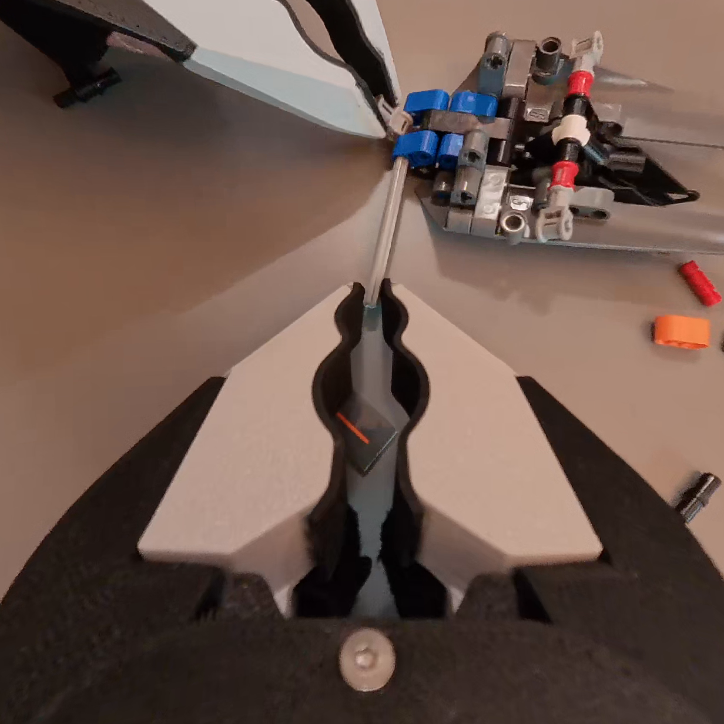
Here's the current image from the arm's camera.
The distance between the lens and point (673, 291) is 0.150 m.
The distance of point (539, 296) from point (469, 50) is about 0.099 m.
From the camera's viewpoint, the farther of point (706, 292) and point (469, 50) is point (469, 50).
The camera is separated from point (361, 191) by 0.161 m.
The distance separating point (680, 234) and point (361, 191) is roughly 0.101 m.
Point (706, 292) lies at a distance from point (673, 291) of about 0.009 m.
